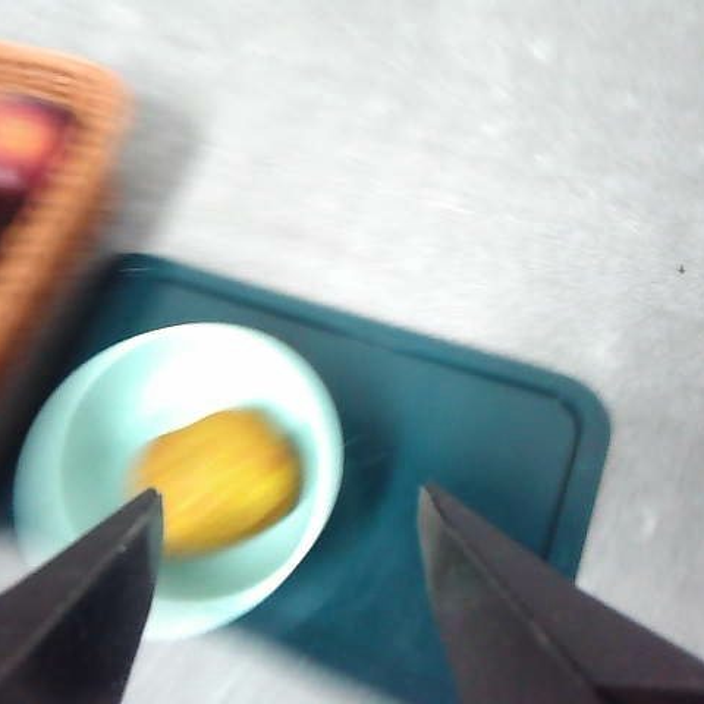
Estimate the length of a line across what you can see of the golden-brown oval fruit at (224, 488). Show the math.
Actual span ≈ 5.1 cm
Endpoints: (195, 422), (247, 539)
Span in pixels = √((247 - 195)² + (539 - 422)²) = 128 px
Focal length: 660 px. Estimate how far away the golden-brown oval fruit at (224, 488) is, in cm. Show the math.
Depth = focal length × actual span / span in pixels = 660 × 5.1 / 128 = 26.3 cm
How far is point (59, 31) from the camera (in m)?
0.449
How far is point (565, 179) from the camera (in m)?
0.347
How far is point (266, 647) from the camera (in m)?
0.277
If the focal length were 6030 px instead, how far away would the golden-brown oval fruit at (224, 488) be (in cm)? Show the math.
Depth = focal length × actual span / span in pixels = 6030 × 5.1 / 128 = 240.3 cm
